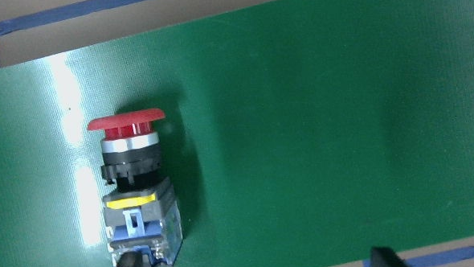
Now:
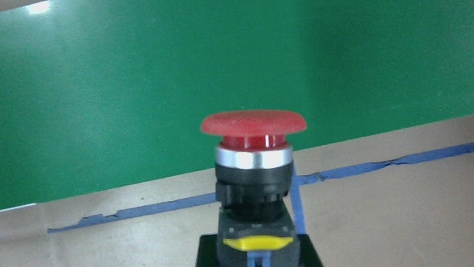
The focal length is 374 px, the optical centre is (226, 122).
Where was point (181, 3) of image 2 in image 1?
[239, 53]
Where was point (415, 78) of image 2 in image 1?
out of view
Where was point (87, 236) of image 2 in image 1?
out of view
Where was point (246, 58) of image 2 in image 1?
[325, 122]
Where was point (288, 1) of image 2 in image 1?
[381, 48]
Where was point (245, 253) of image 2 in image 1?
moved
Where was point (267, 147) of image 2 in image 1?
moved
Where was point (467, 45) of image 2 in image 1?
out of view
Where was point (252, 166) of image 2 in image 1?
moved
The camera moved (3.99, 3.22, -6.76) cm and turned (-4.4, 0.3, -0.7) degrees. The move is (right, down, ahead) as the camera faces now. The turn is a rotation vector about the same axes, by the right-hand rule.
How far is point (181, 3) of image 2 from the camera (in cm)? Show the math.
Match in image 1: (239, 53)
Lens distortion: small
With the camera's turn undone = (239, 53) rotated by (4.4, -0.3, 0.7) degrees = (238, 23)
Shift in x = 238 - 181 = 57 px
Pixels from centre = 238 - 226 = 12 px
Depth = (focal length * move right - pixels from centre * move ahead) / shift = (374 * 3.99 - 12 * (-6.76)) / 57 = (1492.26 - (-81.12)) / 57 = 1573.38 / 57 = 27.6 cm
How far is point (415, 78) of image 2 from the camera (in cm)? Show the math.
Match in image 1: out of view, so can't triangulate
Estimated depth: about 27.4 cm
